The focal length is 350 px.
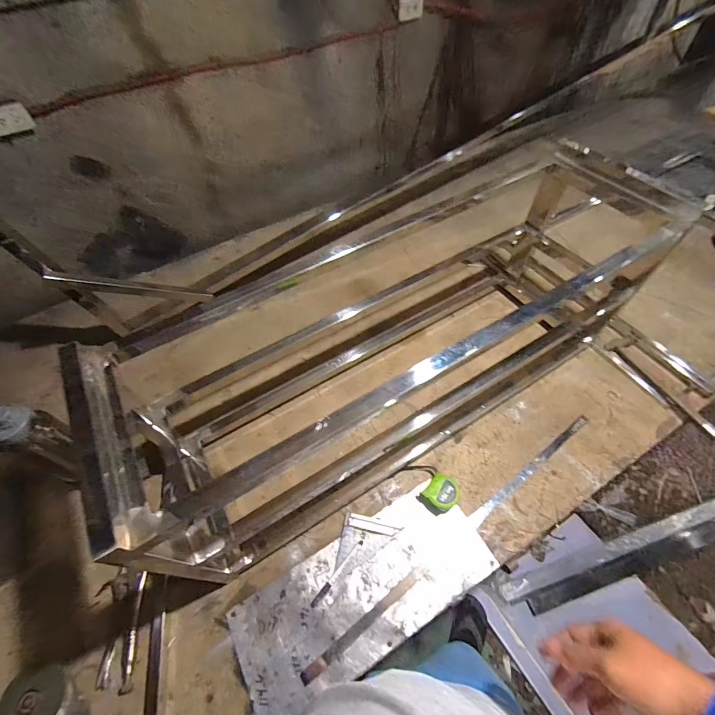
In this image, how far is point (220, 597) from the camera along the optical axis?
0.633 m

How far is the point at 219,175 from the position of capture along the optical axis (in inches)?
67.50

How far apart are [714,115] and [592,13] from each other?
34.16 inches

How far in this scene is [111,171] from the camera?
5.066 ft

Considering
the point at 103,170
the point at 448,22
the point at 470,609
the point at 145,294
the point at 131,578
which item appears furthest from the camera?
the point at 448,22

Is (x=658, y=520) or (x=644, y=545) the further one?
(x=658, y=520)

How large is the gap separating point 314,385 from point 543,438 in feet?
1.766

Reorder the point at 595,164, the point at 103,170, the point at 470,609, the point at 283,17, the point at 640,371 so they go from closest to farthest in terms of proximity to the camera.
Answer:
1. the point at 595,164
2. the point at 640,371
3. the point at 470,609
4. the point at 283,17
5. the point at 103,170

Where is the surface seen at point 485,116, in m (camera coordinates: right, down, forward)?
(0.747, -1.408, 2.101)

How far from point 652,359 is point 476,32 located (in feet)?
6.015

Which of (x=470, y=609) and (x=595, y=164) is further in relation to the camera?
(x=470, y=609)

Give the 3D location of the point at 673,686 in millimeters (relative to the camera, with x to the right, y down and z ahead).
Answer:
(291, 305, 333)

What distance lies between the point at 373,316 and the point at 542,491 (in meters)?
0.582

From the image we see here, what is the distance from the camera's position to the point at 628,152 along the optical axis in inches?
59.11

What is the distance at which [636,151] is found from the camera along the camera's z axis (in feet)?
4.879

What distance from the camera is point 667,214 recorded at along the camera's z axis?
24.93 inches

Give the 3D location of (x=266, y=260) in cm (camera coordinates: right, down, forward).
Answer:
(-27.7, -29.4, 107.2)

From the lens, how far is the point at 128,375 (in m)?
0.850

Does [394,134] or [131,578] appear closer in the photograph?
[131,578]

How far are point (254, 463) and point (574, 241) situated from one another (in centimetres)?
117.7

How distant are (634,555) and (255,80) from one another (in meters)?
2.382

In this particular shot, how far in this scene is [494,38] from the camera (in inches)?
71.25

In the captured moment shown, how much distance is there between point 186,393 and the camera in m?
0.664
